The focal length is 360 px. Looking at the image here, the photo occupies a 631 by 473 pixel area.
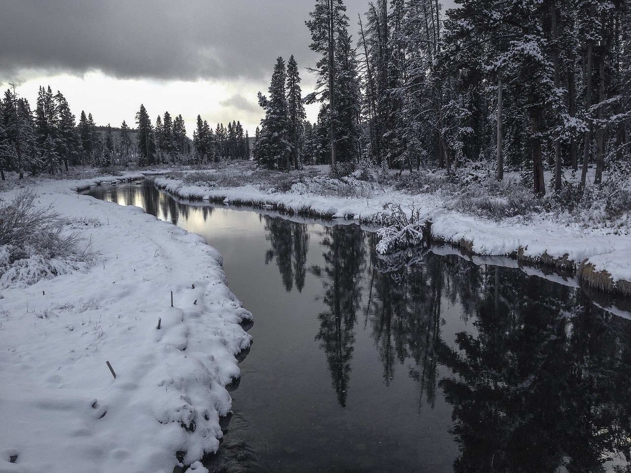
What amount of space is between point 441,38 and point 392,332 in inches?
544

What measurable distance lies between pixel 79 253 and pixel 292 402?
338 inches

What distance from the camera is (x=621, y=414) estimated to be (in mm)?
4938

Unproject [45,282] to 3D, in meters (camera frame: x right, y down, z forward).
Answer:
(-6.27, 1.06, 8.34)

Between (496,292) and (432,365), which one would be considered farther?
(496,292)

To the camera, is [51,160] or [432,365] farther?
[51,160]

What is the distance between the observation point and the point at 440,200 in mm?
18734

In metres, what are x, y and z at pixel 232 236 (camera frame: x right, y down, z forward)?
(-3.95, 0.01, 17.20)

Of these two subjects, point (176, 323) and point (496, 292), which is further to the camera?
point (496, 292)

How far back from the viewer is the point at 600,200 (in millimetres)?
12523

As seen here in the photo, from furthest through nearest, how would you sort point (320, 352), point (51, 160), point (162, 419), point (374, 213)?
point (51, 160) → point (374, 213) → point (320, 352) → point (162, 419)

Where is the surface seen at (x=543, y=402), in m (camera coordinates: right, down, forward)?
(3.31, 2.42, 5.23)

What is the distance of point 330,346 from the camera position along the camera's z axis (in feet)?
23.4

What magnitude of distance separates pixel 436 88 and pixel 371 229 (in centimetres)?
1145

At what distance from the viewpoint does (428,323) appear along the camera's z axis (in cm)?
808

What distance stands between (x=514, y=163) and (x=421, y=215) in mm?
13242

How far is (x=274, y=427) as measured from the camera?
482 cm

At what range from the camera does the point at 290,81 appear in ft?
151

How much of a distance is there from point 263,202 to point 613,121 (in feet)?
63.8

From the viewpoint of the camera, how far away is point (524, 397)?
211 inches

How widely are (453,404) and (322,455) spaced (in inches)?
86.3

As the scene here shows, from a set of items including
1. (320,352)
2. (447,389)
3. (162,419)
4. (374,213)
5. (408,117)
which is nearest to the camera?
(162,419)

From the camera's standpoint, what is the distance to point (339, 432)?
4.71 m
